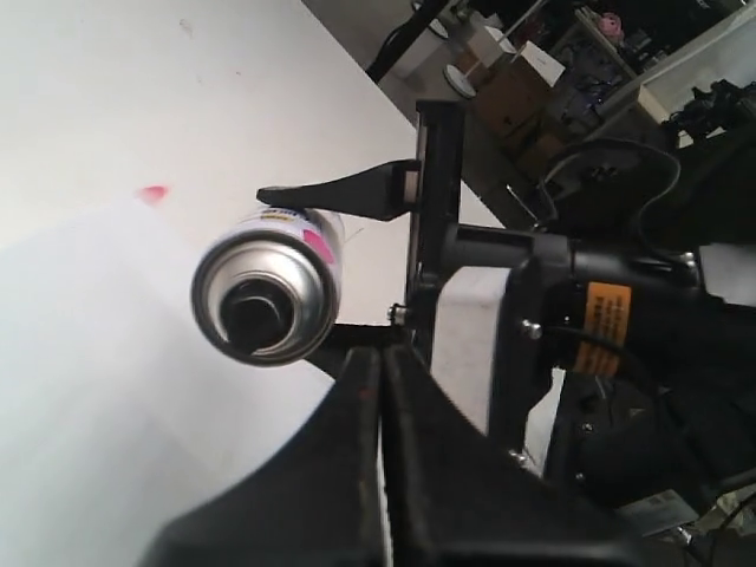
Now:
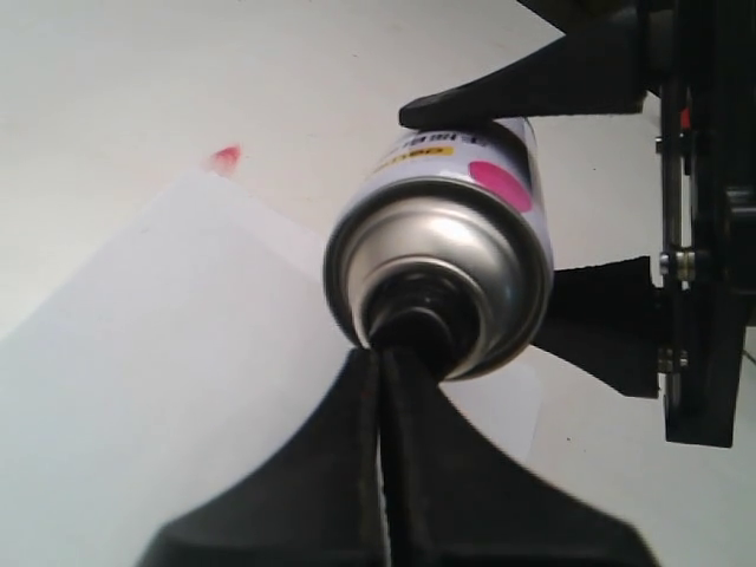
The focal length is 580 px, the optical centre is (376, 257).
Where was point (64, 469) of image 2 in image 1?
out of view
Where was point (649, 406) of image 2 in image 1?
hidden
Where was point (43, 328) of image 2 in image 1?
out of view
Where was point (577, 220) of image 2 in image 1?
hidden
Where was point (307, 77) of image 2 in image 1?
[237, 156]
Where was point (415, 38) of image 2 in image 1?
[333, 150]
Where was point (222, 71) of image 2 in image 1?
[170, 134]
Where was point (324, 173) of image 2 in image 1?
[226, 228]
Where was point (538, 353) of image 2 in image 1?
hidden
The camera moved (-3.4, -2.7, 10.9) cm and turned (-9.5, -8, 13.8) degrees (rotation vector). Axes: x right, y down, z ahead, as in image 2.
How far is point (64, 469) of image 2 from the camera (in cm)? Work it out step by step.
In image 1: out of view, so can't triangulate
Estimated depth ~ 21.2 cm
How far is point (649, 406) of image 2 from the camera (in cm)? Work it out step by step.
In image 1: hidden, so can't triangulate
Estimated depth ~ 36.1 cm
